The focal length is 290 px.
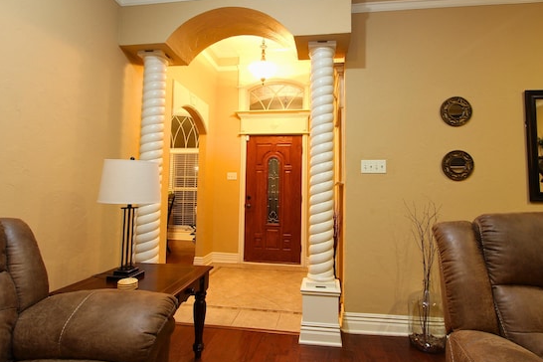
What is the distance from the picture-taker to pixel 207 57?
13.7ft

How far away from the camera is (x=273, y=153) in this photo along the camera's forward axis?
4551mm

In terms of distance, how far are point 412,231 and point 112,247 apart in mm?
2525

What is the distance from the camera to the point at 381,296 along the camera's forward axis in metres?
2.37

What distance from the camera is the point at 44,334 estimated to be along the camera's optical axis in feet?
3.81

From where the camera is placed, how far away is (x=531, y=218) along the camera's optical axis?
1181 mm

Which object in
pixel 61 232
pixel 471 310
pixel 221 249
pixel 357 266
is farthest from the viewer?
pixel 221 249

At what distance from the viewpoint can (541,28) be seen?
2234mm

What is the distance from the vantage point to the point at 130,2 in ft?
8.23

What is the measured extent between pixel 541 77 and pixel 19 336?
3.65m

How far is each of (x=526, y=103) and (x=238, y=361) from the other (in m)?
2.95

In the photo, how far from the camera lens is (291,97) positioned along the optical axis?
4548 millimetres

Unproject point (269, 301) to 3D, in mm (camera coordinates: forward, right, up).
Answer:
(3081, -20, -1276)

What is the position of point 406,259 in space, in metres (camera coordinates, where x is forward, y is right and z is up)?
(2.37, 1.13, -0.65)

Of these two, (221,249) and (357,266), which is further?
(221,249)

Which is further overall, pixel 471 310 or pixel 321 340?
pixel 321 340

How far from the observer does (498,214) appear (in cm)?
121

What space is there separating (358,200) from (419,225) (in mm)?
536

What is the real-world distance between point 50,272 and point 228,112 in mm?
3245

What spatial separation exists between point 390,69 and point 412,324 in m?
2.14

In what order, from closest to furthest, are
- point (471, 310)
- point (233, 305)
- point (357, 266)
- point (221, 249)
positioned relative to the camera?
point (471, 310), point (357, 266), point (233, 305), point (221, 249)

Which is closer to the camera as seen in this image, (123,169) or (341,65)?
(123,169)

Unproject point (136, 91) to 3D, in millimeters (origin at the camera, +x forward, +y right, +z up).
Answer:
(2690, -1239, 826)
